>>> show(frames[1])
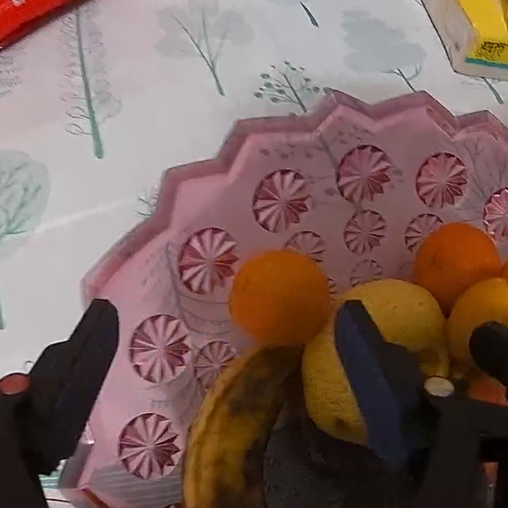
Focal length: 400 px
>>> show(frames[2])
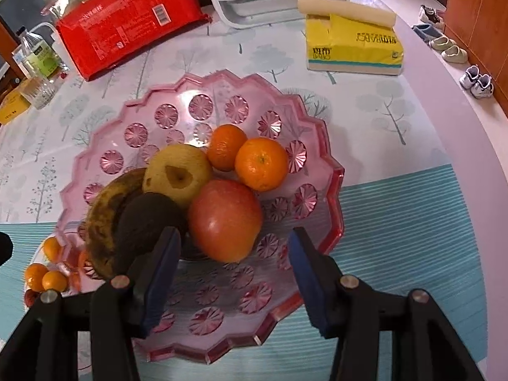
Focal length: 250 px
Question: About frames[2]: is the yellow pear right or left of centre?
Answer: Left.

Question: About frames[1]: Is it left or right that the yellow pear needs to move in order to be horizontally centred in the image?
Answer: Left.

